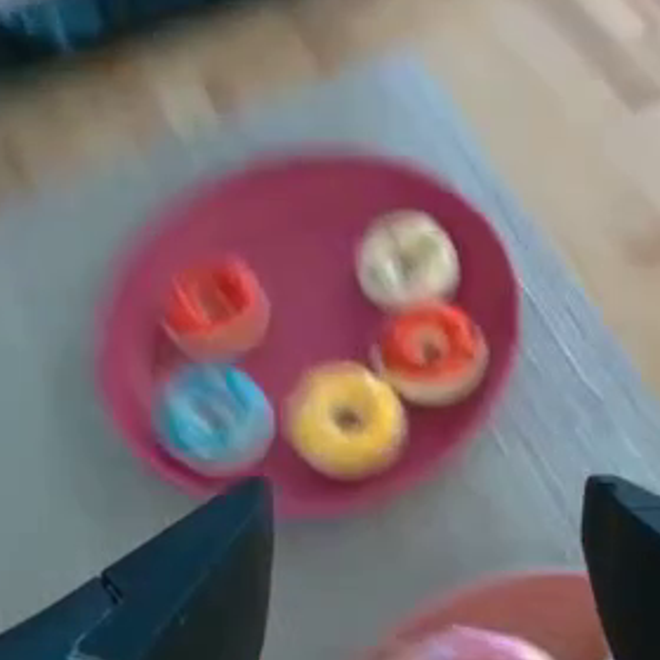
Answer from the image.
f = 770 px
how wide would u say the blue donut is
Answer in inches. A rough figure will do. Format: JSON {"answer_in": 2}
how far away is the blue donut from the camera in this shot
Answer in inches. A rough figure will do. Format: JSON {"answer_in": 13}
